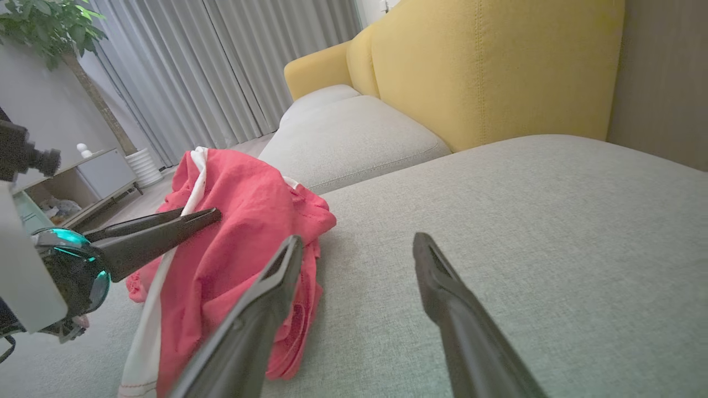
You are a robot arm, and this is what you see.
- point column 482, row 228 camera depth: 25.0 cm
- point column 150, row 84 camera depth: 306.7 cm
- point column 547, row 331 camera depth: 16.1 cm
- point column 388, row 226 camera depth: 29.1 cm
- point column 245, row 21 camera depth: 289.3 cm
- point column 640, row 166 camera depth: 27.9 cm
